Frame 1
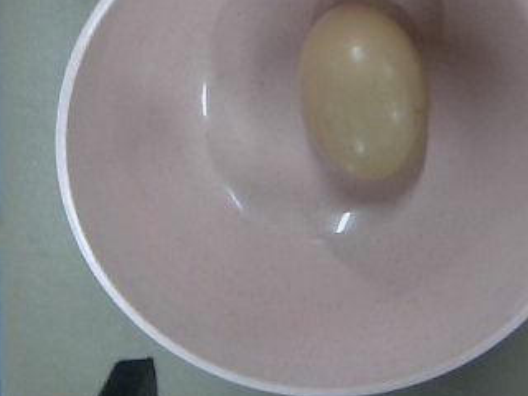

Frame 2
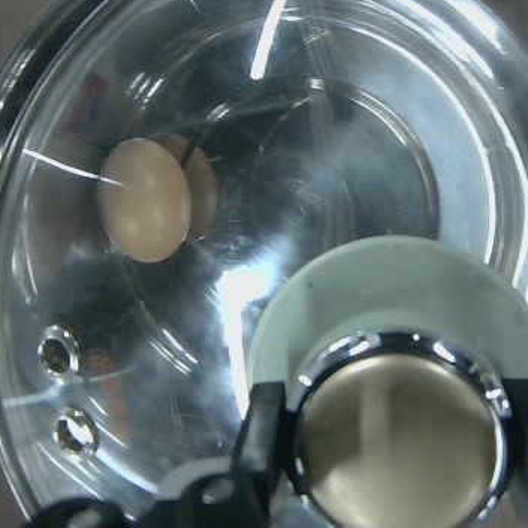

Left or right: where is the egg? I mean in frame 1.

right

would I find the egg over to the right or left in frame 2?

left

